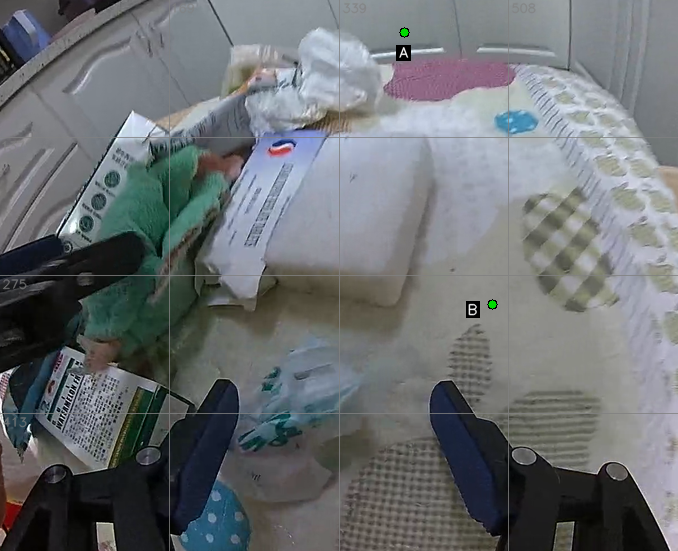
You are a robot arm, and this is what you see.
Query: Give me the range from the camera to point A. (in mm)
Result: The photo places point A at a depth of 1081 millimetres.
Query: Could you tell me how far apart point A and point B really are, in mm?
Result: Measured in 3D, the distance from point A to point B is 1362 millimetres.
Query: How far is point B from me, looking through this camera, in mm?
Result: Point B sits 133 millimetres from the camera.
